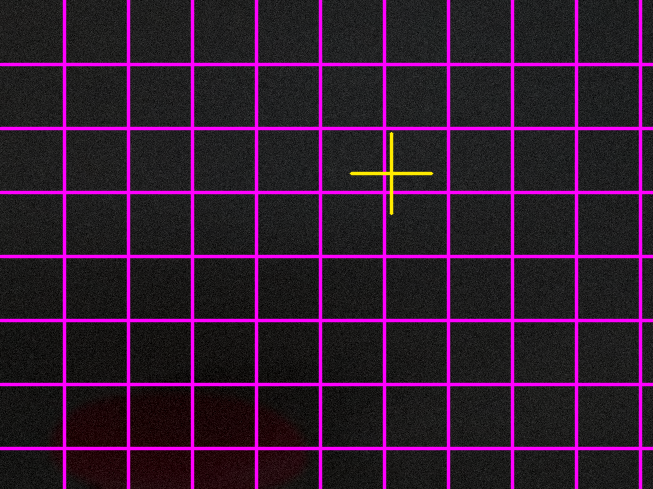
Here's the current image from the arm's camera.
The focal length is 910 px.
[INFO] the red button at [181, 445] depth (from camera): 0.138 metres
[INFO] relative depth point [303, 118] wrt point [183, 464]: 0.022 metres
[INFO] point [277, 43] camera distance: 0.156 metres
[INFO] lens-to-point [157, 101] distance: 0.154 metres
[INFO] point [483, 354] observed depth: 0.161 metres
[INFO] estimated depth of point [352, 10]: 0.157 metres
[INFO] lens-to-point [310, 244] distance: 0.157 metres
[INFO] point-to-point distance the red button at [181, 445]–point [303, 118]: 0.059 metres
